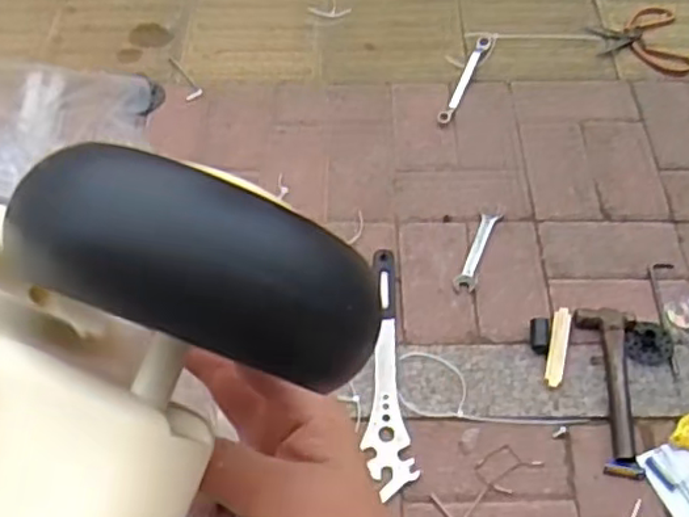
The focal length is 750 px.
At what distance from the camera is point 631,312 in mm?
935

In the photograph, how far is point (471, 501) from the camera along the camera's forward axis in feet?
2.751

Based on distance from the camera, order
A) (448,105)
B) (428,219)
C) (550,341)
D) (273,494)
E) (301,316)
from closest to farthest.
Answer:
(301,316)
(273,494)
(550,341)
(428,219)
(448,105)

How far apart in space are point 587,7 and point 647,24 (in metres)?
0.098

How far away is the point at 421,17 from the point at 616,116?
0.354 meters

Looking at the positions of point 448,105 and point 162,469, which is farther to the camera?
point 448,105

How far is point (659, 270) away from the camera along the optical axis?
0.974m

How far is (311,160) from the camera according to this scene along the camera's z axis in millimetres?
1086

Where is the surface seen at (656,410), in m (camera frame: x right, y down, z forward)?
(0.369, 0.179, 0.883)

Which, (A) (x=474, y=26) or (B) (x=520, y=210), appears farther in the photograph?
(A) (x=474, y=26)

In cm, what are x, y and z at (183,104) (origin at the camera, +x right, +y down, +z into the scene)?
(-24.5, -23.4, 114.0)

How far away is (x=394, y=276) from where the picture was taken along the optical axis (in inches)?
38.65

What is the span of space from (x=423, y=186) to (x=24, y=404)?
0.889m

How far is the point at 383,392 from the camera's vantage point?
0.899 metres

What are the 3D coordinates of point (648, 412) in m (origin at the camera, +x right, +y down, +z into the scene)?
(0.360, 0.182, 0.883)

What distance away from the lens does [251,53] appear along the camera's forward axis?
120.5 centimetres

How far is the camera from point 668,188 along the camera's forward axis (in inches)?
40.72

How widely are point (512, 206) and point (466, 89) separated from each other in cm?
21.6

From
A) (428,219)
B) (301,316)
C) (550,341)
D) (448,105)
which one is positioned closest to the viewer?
(301,316)

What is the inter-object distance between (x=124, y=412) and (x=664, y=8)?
4.012 feet

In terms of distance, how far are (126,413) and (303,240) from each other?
72mm

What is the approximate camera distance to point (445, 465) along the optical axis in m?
0.859

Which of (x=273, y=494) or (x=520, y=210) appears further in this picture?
(x=520, y=210)
